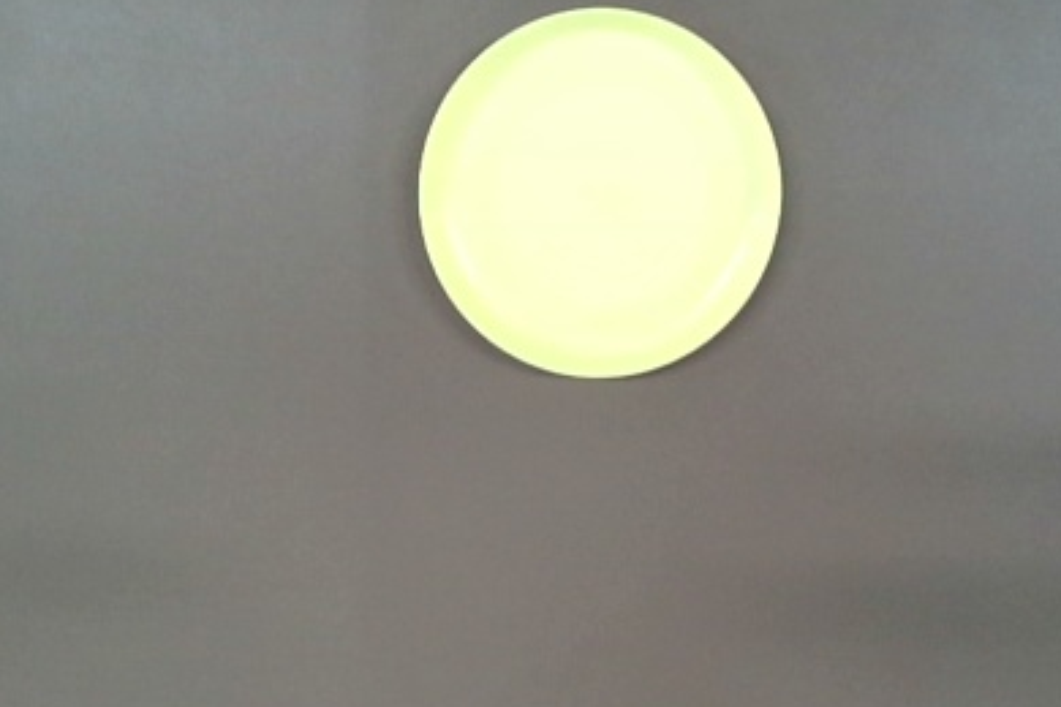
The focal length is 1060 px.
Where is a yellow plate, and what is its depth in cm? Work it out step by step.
Position in the image: (599, 156)
Edges: (599, 9), (599, 376)
Size in pixels = 376 - 9 = 367 px
True size ≈ 18.5 cm
Depth = focal length · true size / size in pixels = 1060 · 18.5 / 367 = 53.4 cm
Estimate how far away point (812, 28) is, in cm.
53.1
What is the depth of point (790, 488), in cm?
58.4
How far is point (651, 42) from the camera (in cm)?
52.5
